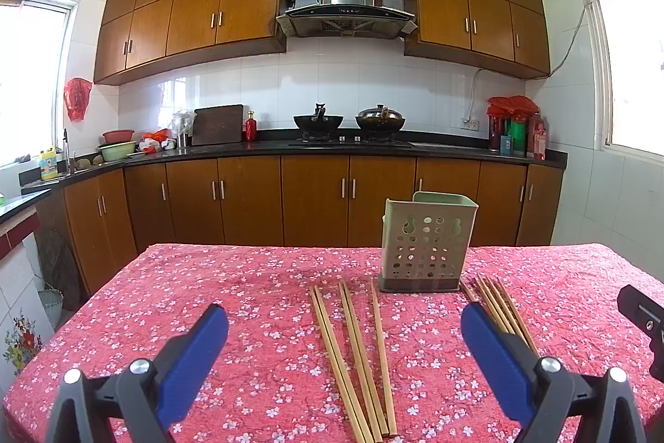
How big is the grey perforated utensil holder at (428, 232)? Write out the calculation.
Physical size: about 15.4 cm
Opposite edges: (424, 292), (432, 192)
Size in pixels = sqrt((432 - 424)^2 + (292 - 192)^2) = 100 px
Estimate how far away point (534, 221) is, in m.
1.67
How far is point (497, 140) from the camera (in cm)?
188.8
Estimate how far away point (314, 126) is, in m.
1.62
